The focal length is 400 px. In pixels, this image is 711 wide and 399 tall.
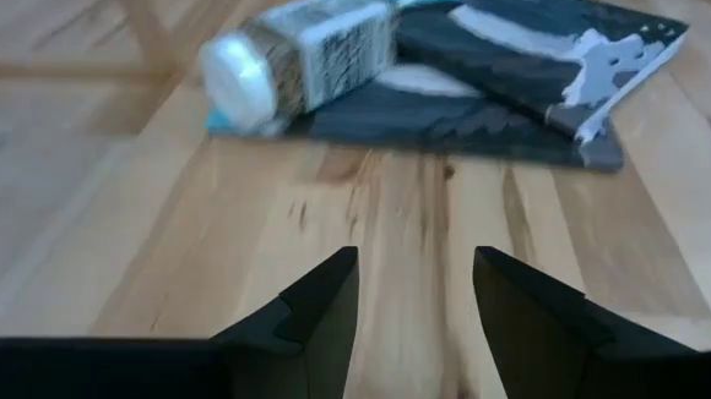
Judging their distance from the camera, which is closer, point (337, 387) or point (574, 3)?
point (337, 387)

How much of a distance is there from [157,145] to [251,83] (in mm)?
73

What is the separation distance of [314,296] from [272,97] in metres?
0.137

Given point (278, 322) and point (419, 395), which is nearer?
point (278, 322)

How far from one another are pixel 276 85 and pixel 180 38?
0.160 meters

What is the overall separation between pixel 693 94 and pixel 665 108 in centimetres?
2.6

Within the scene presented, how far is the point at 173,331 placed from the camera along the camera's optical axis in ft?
0.476

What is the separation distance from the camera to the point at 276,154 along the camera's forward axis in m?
0.207

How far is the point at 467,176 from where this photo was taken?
19.2cm

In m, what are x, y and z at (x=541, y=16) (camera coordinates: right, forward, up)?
(0.127, 0.264, 0.125)

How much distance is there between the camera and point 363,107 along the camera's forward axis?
0.222m

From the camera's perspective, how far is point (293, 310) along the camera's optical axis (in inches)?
2.73

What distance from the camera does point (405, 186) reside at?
189 mm

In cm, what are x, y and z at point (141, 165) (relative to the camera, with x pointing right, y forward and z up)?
(-11.0, 20.6, 1.7)

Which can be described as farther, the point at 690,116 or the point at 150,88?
the point at 150,88

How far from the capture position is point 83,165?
208mm

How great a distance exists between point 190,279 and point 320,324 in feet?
0.364

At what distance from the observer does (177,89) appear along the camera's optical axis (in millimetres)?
252

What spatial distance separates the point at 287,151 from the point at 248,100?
3.5 centimetres

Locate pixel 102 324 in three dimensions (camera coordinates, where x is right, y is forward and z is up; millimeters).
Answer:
(-93, 148, -46)

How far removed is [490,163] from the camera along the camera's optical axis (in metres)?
0.197

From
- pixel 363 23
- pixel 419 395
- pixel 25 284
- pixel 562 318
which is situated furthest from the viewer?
pixel 363 23

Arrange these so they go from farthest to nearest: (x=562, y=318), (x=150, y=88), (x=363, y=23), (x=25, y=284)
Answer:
(x=150, y=88) > (x=363, y=23) > (x=25, y=284) > (x=562, y=318)
